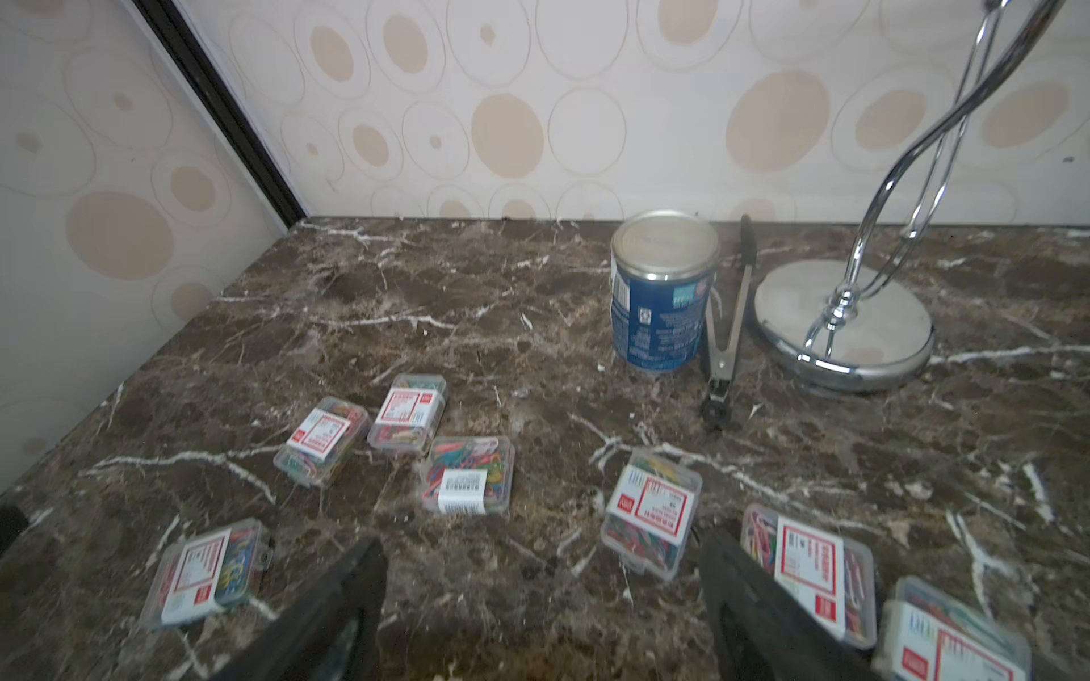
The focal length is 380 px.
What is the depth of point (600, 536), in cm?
27.9
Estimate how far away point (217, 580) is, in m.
0.27
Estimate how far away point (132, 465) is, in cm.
37.9
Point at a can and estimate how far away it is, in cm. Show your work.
Location: (664, 253)
Edges: (611, 281), (707, 300)
Size in the image = √((707 - 611)² + (300 - 281)²) = 98 px
Actual size ≈ 7.8 cm
Depth = focal length × actual size / size in the image = 380 × 7.8 / 98 = 30.2 cm
